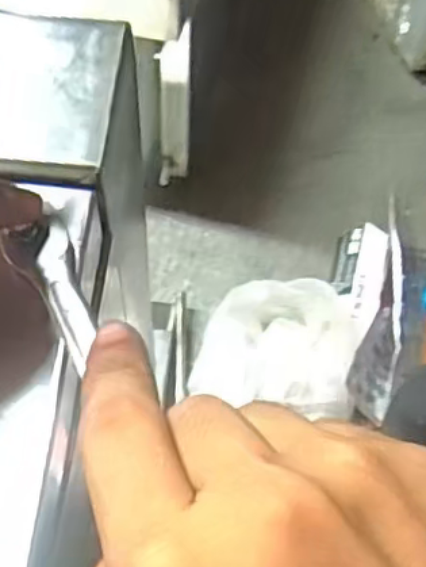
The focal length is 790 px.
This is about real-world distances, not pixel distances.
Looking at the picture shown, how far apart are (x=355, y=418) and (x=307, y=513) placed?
58.3 cm

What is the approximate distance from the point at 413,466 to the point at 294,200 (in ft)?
2.304

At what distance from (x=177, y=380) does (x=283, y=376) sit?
95 mm

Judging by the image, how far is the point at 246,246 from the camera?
2.725 ft

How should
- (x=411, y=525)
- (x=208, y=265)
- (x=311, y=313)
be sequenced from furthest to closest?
(x=208, y=265), (x=311, y=313), (x=411, y=525)

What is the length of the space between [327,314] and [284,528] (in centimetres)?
56.7

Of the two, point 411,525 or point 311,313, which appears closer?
point 411,525

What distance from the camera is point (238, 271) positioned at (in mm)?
817

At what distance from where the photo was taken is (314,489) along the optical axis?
0.142 meters

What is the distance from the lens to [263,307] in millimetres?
715

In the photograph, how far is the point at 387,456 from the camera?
16.2 centimetres

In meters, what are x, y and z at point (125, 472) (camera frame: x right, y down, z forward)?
(-0.018, 0.039, 0.157)

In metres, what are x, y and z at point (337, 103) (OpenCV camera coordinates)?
(0.138, -0.198, 0.924)

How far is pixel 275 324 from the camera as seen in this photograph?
0.733m

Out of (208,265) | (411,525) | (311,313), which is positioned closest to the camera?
(411,525)

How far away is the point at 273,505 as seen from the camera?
0.458 ft

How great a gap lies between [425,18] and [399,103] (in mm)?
92

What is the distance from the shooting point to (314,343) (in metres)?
0.732

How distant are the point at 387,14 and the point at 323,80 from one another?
12.1cm

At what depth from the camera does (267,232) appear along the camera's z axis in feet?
2.750

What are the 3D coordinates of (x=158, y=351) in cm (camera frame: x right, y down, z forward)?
(-4.9, 6.2, 70.7)
